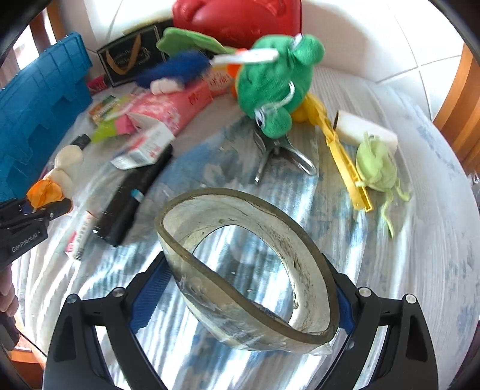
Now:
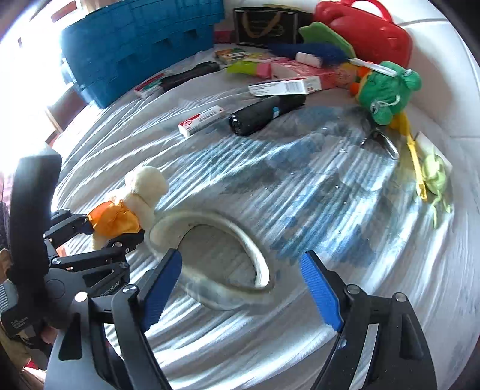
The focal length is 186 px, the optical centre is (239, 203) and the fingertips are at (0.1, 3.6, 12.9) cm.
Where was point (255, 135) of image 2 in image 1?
[128, 238]
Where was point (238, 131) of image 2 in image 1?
[111, 241]
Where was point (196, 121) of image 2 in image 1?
[76, 244]
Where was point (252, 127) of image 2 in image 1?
[122, 228]
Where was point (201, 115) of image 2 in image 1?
[77, 233]
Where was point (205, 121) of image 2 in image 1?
[83, 240]
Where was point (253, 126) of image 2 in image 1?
[121, 227]
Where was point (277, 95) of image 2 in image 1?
[134, 168]
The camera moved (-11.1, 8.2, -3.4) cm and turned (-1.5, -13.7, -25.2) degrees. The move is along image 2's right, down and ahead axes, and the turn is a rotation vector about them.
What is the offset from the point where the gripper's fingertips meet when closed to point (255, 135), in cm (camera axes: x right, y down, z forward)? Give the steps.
Same point in image 1: (128, 238)
Lens distortion: too large to triangulate
Estimated depth: about 25.0 cm
Right of the camera: about 2.2 cm
Down from the camera: about -9.6 cm
Offset = (right, down, depth) - fingertips = (2.2, -9.6, 25.0) - (0.1, 3.6, 12.9) = (2.1, -13.2, 12.1) cm
Between the fingers? no
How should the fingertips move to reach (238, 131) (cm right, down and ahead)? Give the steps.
Same point in image 1: (111, 241)
Lens distortion: too large to triangulate
Estimated depth: about 24.6 cm
Right of the camera: about -0.2 cm
Down from the camera: about -10.0 cm
Offset = (right, down, depth) - fingertips = (-0.2, -10.0, 24.6) - (0.1, 3.6, 12.9) = (-0.3, -13.6, 11.7) cm
Between the fingers? no
